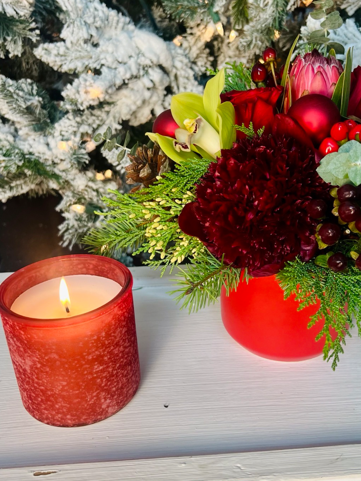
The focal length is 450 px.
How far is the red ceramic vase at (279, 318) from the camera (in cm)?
46.8
